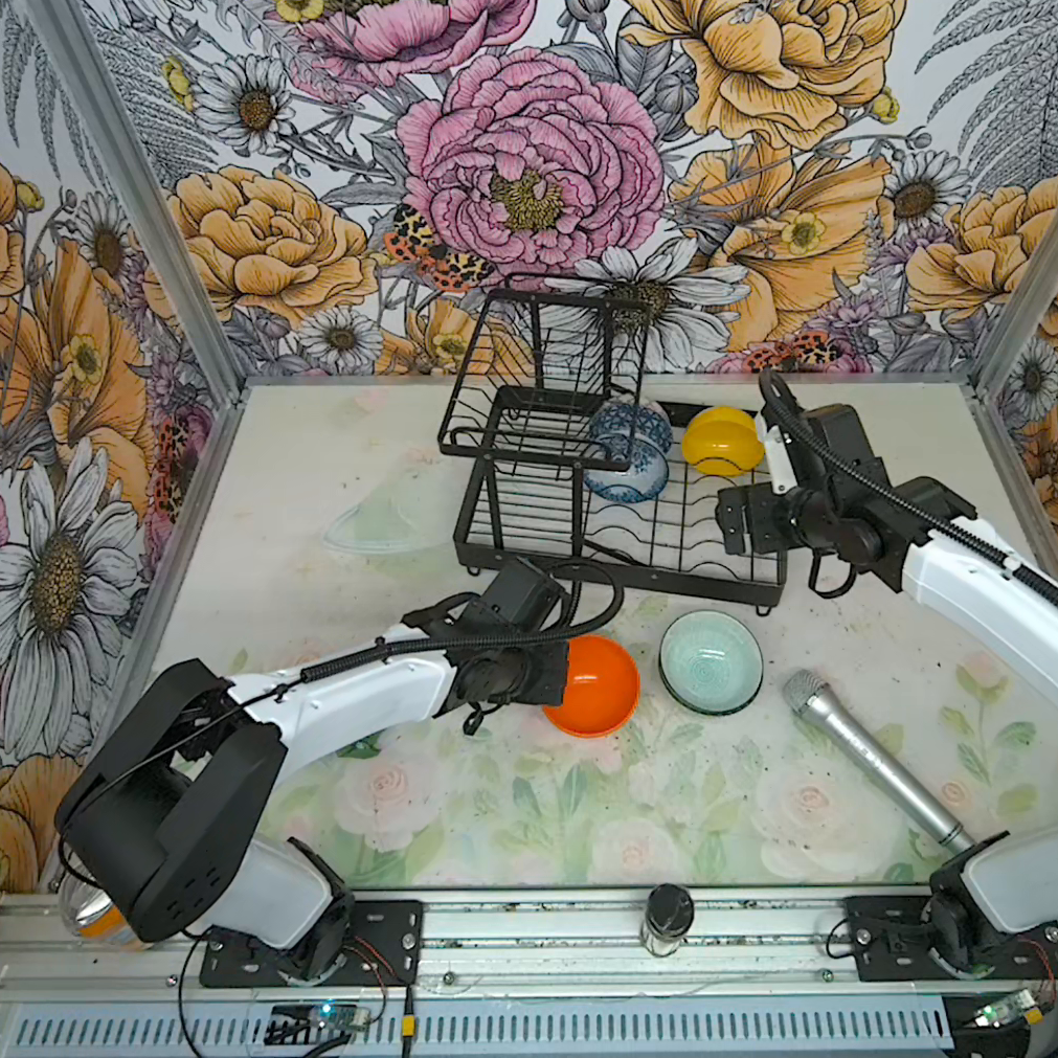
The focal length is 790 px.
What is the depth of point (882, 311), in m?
1.189
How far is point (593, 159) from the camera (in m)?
1.001
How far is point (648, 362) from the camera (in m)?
1.269
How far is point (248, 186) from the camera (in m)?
1.023
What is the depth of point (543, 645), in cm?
81.1
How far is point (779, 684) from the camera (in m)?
0.923
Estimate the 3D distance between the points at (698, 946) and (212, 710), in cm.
54.2
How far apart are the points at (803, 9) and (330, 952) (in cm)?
104.1
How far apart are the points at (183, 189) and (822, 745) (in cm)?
103.2
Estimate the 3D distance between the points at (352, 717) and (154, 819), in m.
0.130
